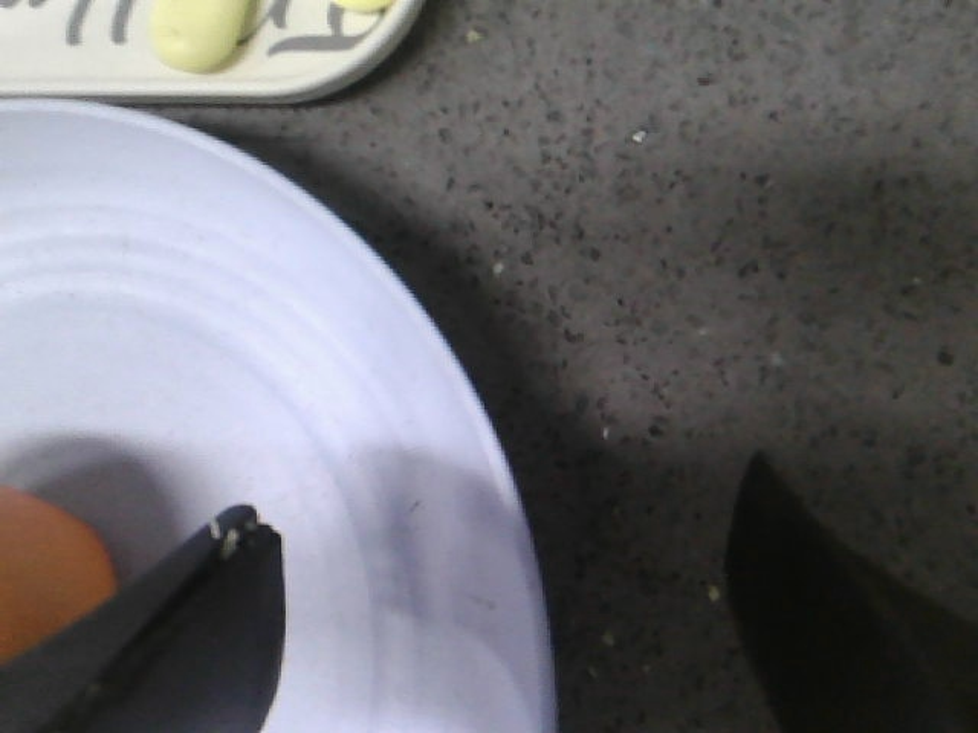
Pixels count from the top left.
<question>Gripper-frame vertical error to the plate located at [211, 350] in inches? Tell me briefly.</question>
<answer>Shift 0.5 inches up to line up.</answer>
<question>What's the sideways correction so the jaws line up with the plate located at [211, 350] in inches? Tell me briefly.</question>
<answer>2.4 inches to the left, approximately.</answer>
<question>Tell me how much farther the gripper must advance to line up with the plate located at [211, 350]. Use inches. Tell me briefly.</question>
<answer>Around 2.1 inches forward.</answer>
